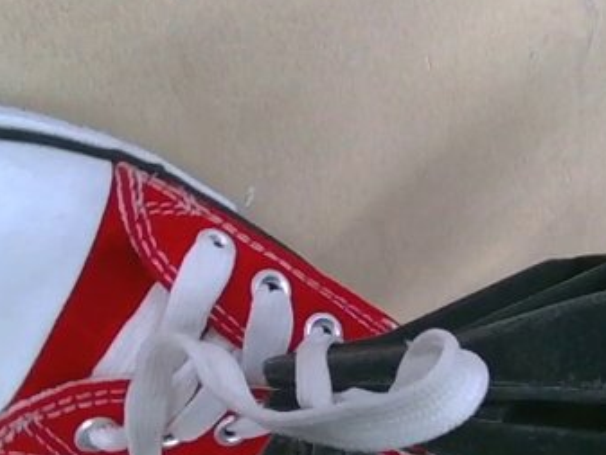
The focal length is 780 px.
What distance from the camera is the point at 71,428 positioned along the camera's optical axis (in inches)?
7.26

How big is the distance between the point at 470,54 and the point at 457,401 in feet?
0.53

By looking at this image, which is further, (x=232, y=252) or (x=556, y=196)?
(x=556, y=196)

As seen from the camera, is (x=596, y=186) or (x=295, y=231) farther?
(x=596, y=186)

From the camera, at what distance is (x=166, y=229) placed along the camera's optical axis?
18.3cm

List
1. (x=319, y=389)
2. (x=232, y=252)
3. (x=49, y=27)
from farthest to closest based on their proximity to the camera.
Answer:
(x=49, y=27) > (x=232, y=252) > (x=319, y=389)

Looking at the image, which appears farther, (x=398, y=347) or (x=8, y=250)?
(x=8, y=250)

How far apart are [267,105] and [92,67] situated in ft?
0.16

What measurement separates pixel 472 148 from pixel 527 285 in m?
0.09

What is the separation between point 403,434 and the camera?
123mm

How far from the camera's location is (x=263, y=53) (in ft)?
0.75

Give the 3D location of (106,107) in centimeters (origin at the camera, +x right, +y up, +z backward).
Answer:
(-5.1, 3.1, -21.1)

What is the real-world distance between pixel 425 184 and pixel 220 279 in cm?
9.9

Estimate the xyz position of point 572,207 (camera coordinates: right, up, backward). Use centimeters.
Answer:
(10.0, 0.7, -28.1)

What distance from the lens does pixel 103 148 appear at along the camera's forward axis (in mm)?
203

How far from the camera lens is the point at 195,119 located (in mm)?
221

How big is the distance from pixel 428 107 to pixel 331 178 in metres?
0.04

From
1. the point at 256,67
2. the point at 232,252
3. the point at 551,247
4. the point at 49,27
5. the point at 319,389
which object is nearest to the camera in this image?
the point at 319,389

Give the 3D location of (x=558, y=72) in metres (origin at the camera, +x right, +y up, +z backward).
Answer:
(0.092, 0.056, -0.277)

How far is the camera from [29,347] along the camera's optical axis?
0.19 m

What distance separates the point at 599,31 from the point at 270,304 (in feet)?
0.60

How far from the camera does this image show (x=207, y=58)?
0.729ft

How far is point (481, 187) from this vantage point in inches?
10.35
